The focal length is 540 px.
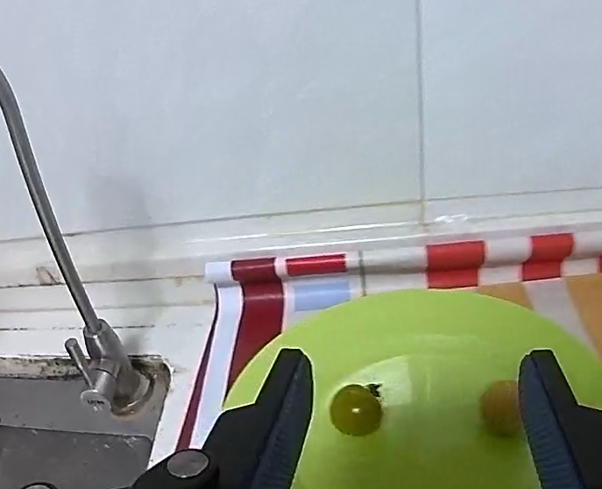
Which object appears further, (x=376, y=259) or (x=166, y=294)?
(x=166, y=294)

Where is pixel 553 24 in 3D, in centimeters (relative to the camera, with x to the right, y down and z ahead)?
(15.4, -13.9, 29.1)

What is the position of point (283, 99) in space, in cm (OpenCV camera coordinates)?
(-1.3, -9.2, 33.6)

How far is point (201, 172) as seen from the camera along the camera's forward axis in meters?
0.369

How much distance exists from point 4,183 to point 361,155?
28.3 cm

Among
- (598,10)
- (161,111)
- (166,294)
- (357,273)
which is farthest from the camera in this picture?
(166,294)

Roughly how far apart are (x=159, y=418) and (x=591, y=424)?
0.994 feet

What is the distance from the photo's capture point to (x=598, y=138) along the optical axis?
0.330 metres

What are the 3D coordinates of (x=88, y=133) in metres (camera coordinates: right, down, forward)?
(-0.153, -0.075, 0.357)

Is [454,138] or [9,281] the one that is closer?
[454,138]

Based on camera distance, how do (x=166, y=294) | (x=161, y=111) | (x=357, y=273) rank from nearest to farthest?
1. (x=161, y=111)
2. (x=357, y=273)
3. (x=166, y=294)

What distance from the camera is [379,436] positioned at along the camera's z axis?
0.916ft

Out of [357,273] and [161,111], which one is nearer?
[161,111]

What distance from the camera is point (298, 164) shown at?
36.1cm

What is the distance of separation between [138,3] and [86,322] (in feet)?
0.653

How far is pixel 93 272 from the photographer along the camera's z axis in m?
0.409

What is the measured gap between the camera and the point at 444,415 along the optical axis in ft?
0.927

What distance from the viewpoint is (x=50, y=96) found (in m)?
0.343

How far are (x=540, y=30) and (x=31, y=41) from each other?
1.114ft

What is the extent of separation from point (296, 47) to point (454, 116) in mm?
112

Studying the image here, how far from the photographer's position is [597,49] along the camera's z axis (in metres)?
0.295

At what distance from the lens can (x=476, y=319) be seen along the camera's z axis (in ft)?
1.069

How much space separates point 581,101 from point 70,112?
0.353 meters
